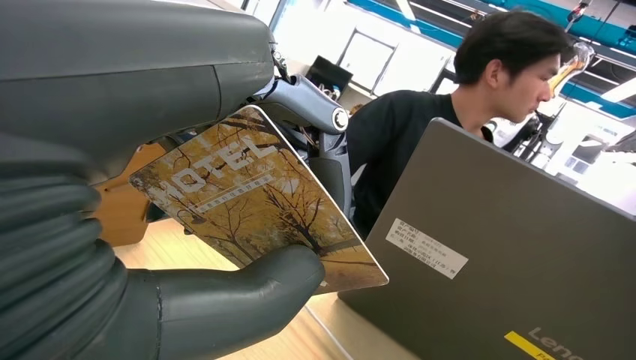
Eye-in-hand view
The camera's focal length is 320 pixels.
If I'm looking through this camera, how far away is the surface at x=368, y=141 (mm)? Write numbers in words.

Eight hundred twenty-one millimetres.

